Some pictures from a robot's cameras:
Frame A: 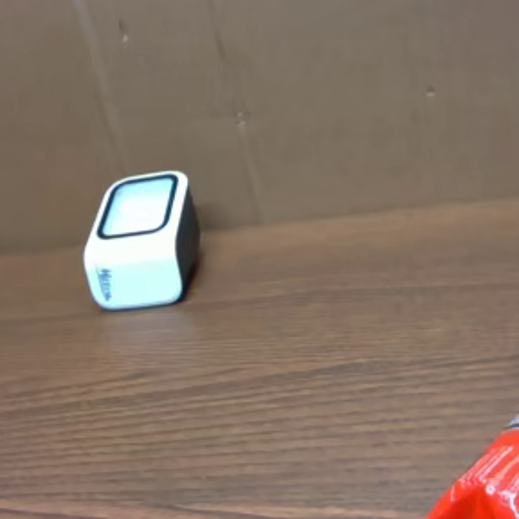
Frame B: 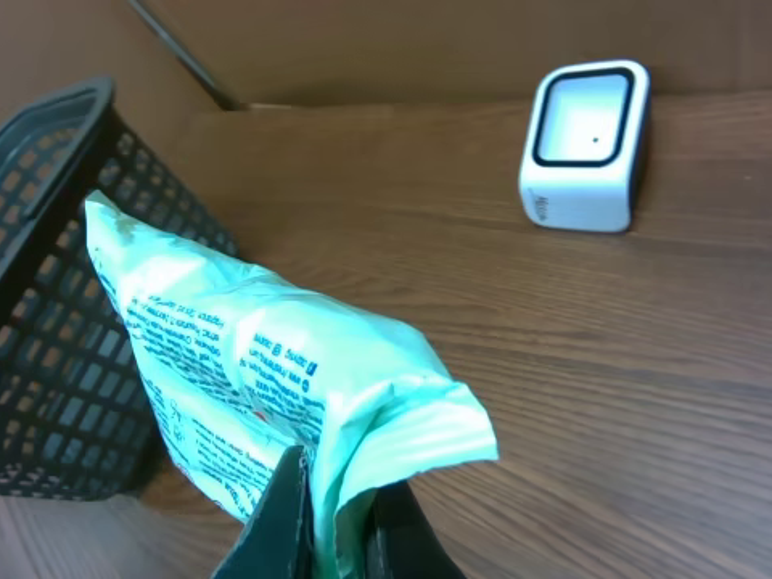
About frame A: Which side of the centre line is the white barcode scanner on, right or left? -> left
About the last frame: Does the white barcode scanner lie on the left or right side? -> right
